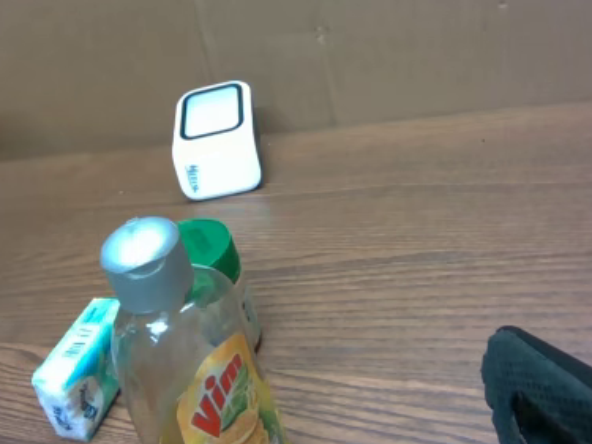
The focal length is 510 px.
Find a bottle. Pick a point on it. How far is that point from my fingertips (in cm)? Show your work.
Where the fingertips would meet: pixel (239, 349), depth ≈ 9.5 cm
Bottle: pixel (201, 403), depth ≈ 19.8 cm
Forward = object depth - fingertip depth = 19.8 - 9.5 = 10.3 cm
Right of the fingertips ≈ -1.5 cm
Down from the fingertips ≈ 5.9 cm
Distance = √(forward² + right² + down²) = √(10.3² + (-1.5)² + 5.9²) = 12.0 cm
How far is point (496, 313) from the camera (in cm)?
31.8
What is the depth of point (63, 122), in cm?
80.8
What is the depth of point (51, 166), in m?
0.789
